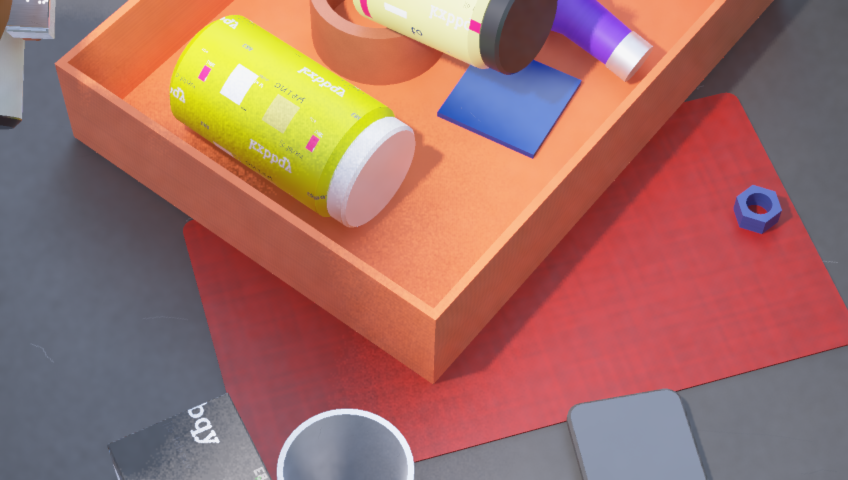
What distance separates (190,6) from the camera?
1130 millimetres

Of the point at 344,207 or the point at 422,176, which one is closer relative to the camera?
the point at 344,207

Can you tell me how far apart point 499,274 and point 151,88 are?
0.948 feet

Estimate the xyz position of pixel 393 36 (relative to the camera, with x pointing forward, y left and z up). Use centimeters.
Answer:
(109.3, 2.0, 13.2)

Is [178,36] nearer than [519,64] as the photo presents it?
No

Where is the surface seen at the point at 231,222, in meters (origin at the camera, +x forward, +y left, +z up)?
(1.038, 0.119, 0.011)

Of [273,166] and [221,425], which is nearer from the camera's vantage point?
[221,425]

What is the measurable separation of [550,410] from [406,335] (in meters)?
0.10

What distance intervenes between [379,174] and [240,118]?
9.2 cm

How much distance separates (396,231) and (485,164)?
0.08m

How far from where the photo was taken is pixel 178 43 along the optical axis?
1.14m

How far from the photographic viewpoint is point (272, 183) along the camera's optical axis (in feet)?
3.56

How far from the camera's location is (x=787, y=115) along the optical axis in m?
1.13

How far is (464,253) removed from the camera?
1058 mm

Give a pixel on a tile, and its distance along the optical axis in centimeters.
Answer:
(511, 104), 111.8 centimeters

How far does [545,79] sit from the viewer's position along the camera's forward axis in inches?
44.51

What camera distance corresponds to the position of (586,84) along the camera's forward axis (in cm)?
113.5

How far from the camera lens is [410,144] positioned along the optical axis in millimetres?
1050

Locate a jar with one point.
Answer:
(291, 120)
